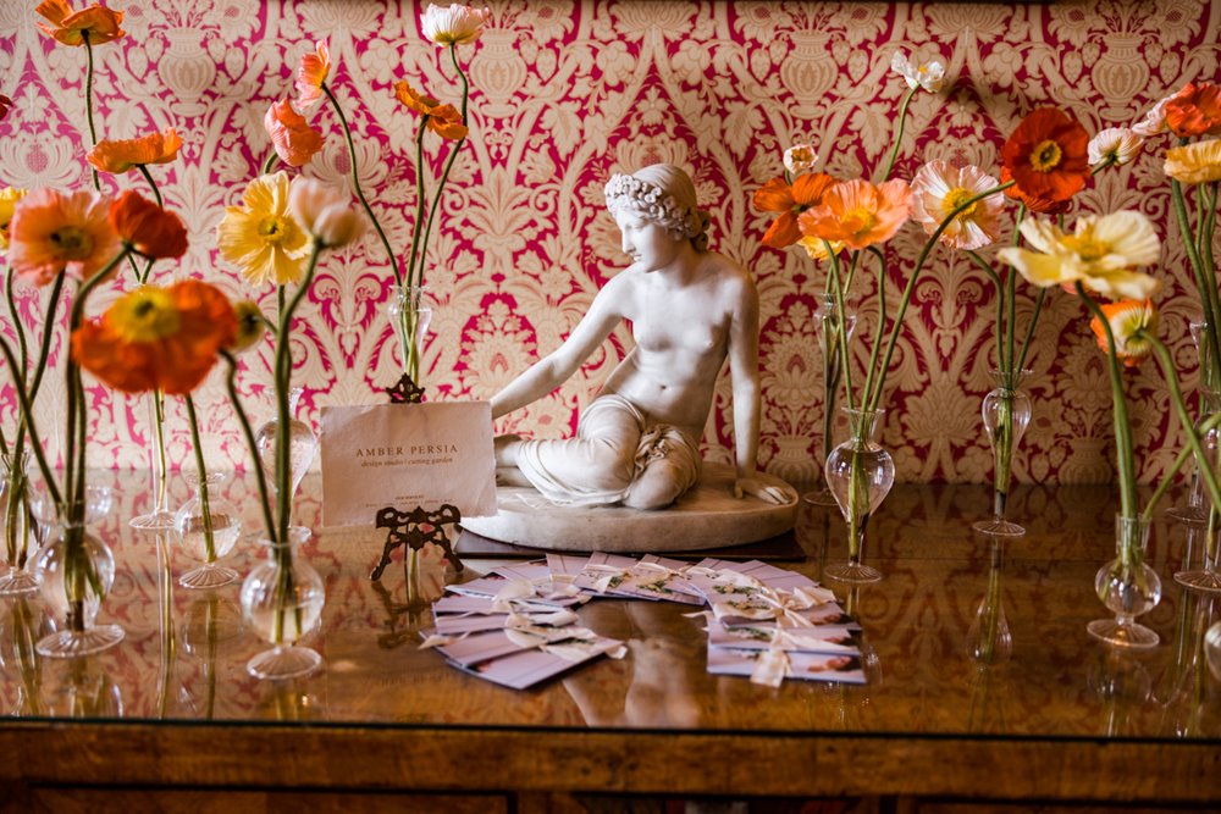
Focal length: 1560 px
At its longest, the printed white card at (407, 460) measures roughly 0.6 feet.
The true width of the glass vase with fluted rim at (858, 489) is 0.2 feet.
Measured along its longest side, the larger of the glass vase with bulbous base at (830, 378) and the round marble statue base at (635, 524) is the round marble statue base.
